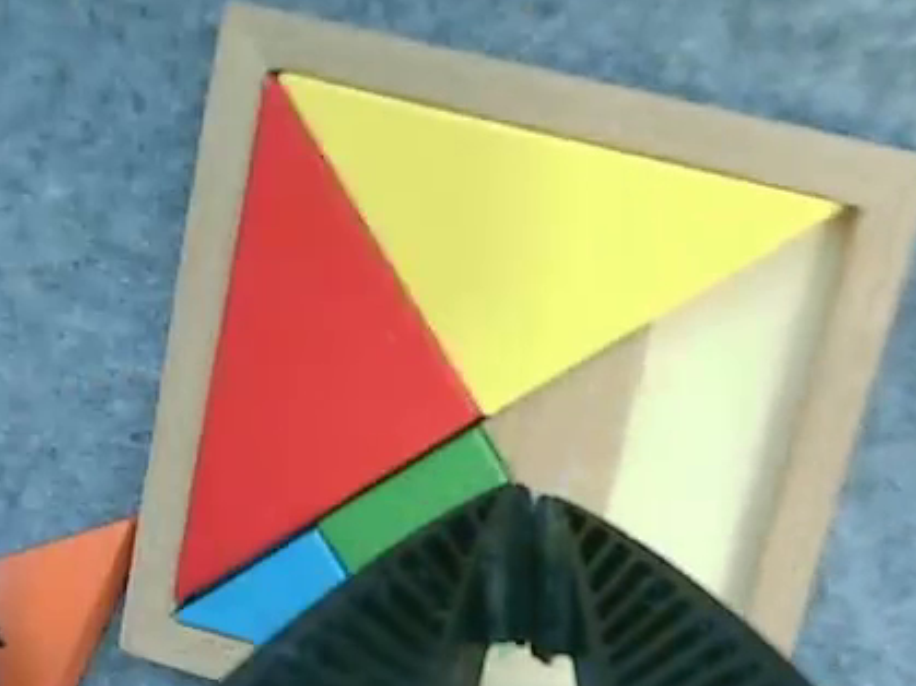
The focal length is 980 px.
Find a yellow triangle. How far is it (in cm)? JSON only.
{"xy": [536, 247], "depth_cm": 16.4}
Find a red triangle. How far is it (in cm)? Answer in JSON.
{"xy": [333, 383], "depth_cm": 17.2}
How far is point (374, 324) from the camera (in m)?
0.169
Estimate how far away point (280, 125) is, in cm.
16.7
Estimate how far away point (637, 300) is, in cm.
16.2
